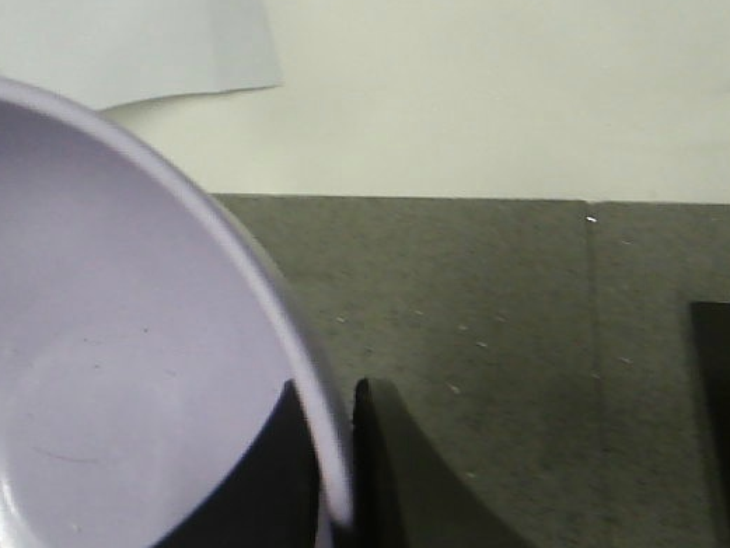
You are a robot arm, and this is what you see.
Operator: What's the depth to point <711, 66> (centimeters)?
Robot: Close to 47.1 centimeters.
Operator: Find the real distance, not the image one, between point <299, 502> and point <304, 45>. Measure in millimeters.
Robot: Estimated: 481 millimeters.
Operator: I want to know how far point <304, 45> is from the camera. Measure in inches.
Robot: Approximately 20.3 inches.
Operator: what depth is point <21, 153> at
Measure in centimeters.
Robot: It's about 12.1 centimeters away.
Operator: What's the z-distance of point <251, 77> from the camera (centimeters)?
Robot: The camera is 53.9 centimeters from point <251, 77>.
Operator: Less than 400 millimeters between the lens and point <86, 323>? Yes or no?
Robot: Yes
